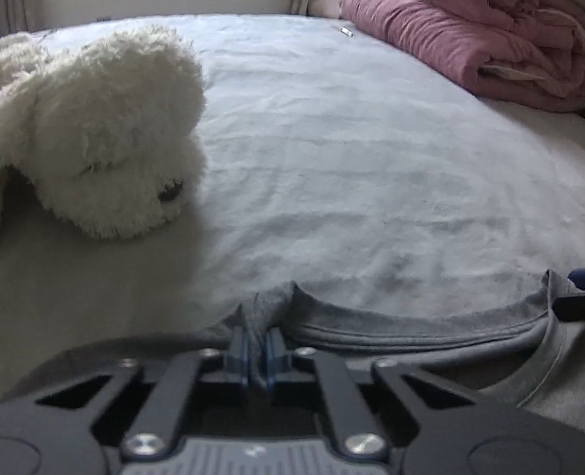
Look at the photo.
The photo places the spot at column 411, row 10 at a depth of 692 millimeters.
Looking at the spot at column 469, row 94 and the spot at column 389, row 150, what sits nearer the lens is the spot at column 389, row 150.
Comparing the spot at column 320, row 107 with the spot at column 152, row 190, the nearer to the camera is the spot at column 152, row 190.
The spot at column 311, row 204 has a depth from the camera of 258 millimeters.
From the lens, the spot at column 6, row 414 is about 55 millimeters away.
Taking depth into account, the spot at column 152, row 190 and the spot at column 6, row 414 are 166 millimeters apart.
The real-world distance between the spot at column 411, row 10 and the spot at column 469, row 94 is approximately 272 millimeters.
